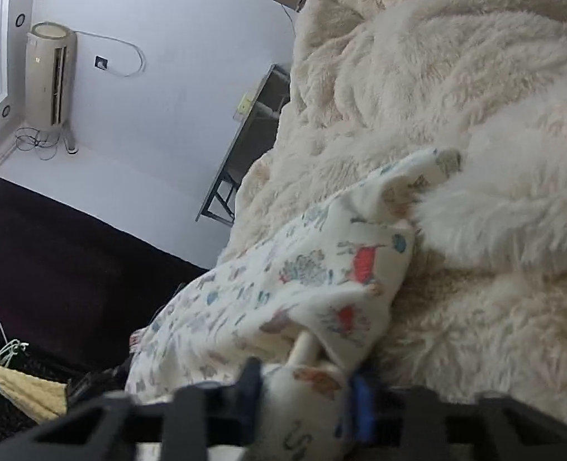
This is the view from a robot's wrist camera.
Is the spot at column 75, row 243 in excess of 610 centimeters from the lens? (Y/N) N
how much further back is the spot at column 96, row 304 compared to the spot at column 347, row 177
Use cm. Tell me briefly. I'd say 199 centimeters.
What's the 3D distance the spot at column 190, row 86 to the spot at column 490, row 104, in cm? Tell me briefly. Best guess: 251 centimeters.
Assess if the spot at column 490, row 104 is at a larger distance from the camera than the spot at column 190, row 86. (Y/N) N
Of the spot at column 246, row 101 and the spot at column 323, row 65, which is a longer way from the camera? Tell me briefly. The more distant is the spot at column 246, row 101.
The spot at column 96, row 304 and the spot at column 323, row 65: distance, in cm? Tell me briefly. Looks like 223 centimeters.
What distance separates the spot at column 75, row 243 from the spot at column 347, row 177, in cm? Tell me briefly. ~260 centimeters
